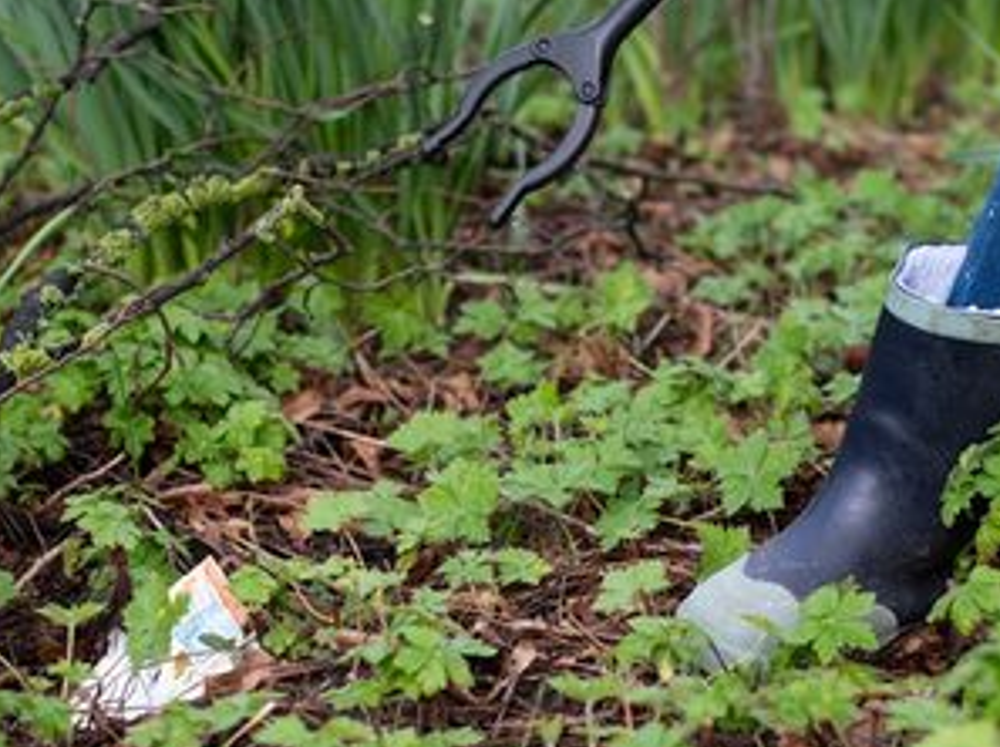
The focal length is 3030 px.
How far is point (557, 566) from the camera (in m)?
1.780
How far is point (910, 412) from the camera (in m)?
1.697
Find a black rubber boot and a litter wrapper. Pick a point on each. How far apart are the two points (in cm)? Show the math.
Black rubber boot: pixel (897, 462), depth ≈ 170.0 cm
Litter wrapper: pixel (183, 657), depth ≈ 164.7 cm
Gap across the image ≈ 40.7 cm
Depth gap = 170.0 − 164.7 = 5.3 cm
Straight-line distance = √(gap across the image² + depth gap²) = √(40.7² + 5.3²) = 41.0 cm
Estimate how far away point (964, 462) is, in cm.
168.1
